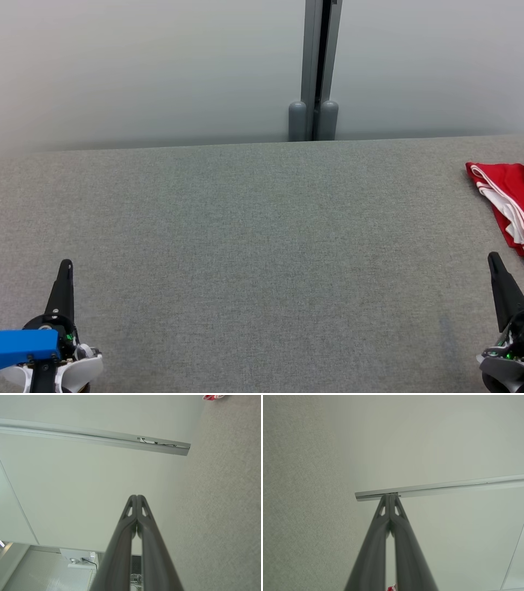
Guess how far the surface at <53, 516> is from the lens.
100.1 cm

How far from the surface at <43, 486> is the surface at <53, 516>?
26.1 cm

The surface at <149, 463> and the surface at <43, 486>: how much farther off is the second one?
13.7 cm

